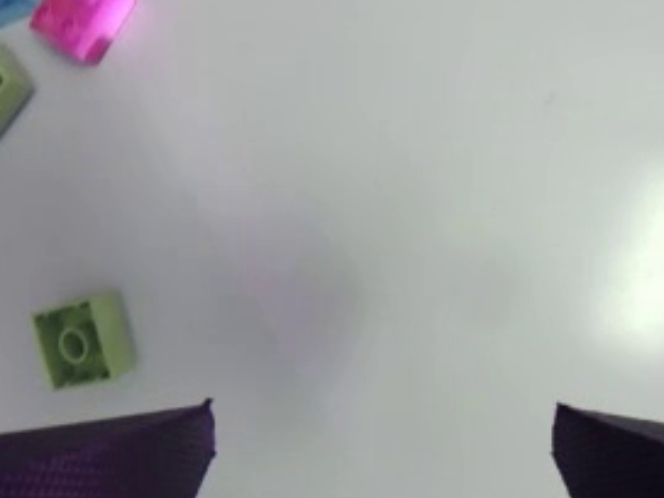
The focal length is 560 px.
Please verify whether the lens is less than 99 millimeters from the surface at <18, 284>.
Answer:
No.
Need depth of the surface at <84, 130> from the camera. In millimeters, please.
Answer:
207 millimeters.
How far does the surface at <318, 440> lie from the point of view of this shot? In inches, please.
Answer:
8.0 inches.
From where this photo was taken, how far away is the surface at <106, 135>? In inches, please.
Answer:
8.1 inches.
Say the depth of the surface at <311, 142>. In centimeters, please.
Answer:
19.6 centimeters.
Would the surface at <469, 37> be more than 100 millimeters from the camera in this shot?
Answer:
Yes.
